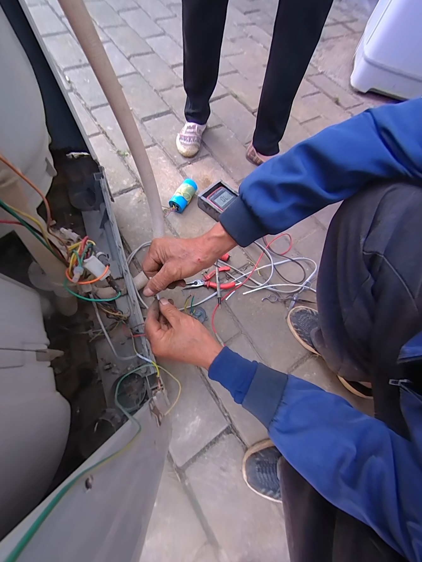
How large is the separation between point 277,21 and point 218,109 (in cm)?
45.6

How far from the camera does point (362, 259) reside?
0.838 feet

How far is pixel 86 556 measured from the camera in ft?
0.293

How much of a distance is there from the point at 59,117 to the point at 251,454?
2.891ft

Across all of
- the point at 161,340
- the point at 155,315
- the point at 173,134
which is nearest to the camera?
the point at 161,340

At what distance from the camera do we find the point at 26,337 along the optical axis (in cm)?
21.6

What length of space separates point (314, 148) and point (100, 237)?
0.509 metres

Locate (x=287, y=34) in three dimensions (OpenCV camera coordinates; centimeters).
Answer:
(19.6, -63.1, 52.1)

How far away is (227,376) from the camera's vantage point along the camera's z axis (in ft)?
0.927

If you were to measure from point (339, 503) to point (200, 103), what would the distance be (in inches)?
40.07

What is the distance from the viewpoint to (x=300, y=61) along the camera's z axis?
1.763 ft

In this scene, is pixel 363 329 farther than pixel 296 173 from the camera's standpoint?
Yes

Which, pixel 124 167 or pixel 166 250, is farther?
pixel 124 167

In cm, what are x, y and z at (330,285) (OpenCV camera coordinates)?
(21.7, 0.9, 37.1)

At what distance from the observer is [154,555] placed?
38.4 cm

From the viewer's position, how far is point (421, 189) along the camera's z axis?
8.06 inches

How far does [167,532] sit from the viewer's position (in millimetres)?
399

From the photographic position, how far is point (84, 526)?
0.300 feet

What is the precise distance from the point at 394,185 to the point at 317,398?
0.264 metres

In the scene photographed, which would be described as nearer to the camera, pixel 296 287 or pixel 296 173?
pixel 296 173

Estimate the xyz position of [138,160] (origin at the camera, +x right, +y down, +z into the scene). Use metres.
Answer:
(-0.168, -0.277, 0.471)

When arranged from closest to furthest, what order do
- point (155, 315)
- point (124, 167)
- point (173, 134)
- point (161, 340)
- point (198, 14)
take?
point (161, 340) < point (155, 315) < point (198, 14) < point (124, 167) < point (173, 134)

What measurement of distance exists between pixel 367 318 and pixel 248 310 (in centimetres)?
29.5
